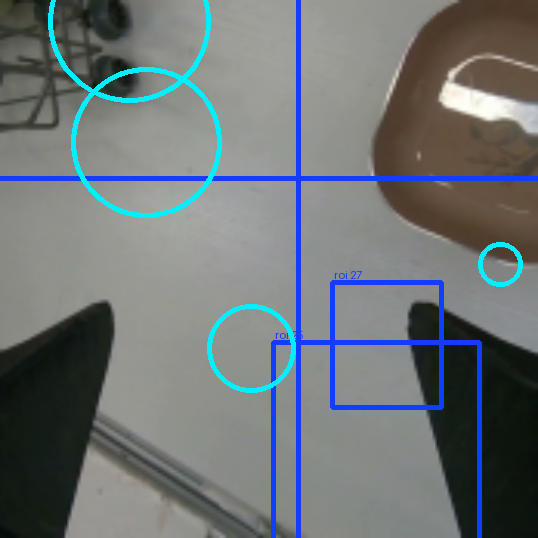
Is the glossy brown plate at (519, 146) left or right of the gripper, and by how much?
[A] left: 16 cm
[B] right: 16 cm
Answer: [B] right: 16 cm
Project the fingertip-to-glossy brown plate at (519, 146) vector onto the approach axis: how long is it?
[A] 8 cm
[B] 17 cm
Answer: [B] 17 cm
